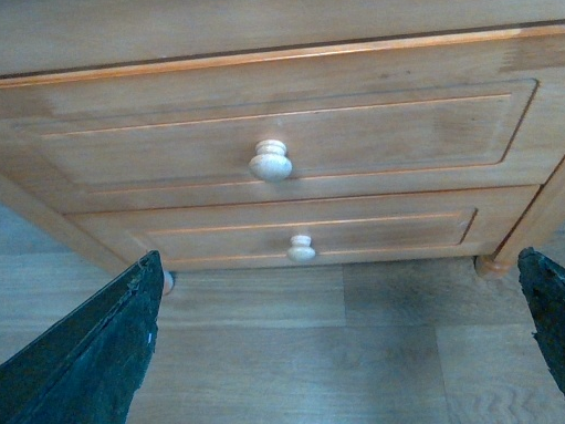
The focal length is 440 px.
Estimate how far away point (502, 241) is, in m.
0.416
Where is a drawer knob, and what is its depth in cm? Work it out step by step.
Position in the image: (271, 166)
Edge pixels: (270, 140), (270, 181)
Size in pixels = 181 − 140 = 41 px
Actual size ≈ 2.4 cm
Depth = focal length × actual size / size in pixels = 440 × 2.4 / 41 = 25.8 cm
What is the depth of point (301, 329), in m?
0.529
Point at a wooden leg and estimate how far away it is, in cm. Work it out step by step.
Position in the image: (490, 269)
Edge pixels: (475, 267), (511, 267)
Size in pixels = 511 − 475 = 36 px
Actual size ≈ 4.1 cm
Depth = focal length × actual size / size in pixels = 440 × 4.1 / 36 = 50.1 cm
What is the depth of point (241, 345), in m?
0.529
